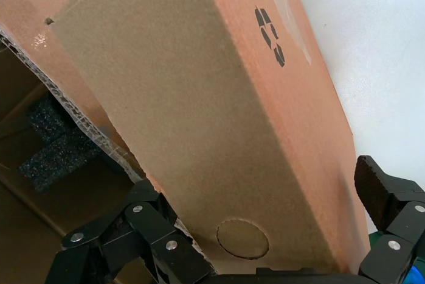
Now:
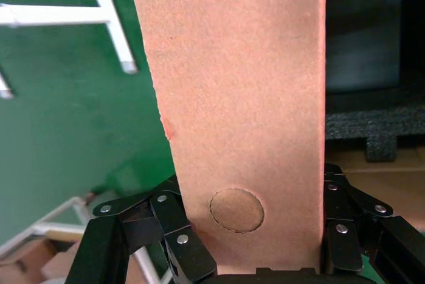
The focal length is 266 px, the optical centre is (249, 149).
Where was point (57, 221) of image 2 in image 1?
out of view
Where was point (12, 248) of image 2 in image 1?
out of view
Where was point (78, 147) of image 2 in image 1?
out of view
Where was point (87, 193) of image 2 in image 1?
out of view
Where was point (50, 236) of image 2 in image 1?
out of view
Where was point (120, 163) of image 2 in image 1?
out of view
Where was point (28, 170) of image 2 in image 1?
out of view
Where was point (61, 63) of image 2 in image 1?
out of view
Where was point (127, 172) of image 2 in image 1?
out of view
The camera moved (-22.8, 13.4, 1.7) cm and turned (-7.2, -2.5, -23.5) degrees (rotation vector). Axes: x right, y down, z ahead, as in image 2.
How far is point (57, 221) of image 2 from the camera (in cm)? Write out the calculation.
Same point in image 1: out of view, so can't triangulate
Depth by eye: about 120.5 cm
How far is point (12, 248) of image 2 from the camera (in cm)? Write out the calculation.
Same point in image 1: out of view, so can't triangulate
Depth by eye: about 107.0 cm
